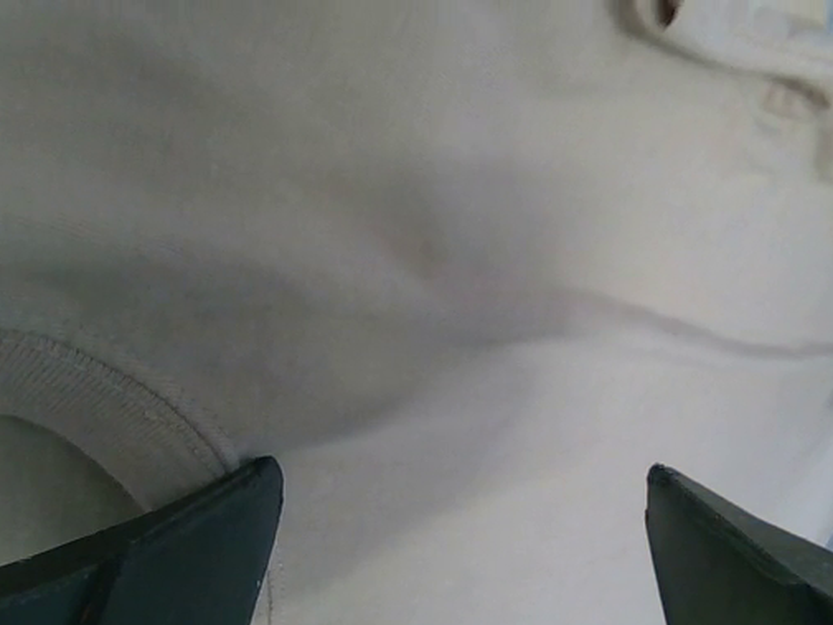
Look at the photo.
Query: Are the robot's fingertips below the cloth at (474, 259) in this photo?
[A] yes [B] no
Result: [A]
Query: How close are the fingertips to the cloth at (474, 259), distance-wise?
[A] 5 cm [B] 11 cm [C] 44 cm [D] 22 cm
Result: [A]
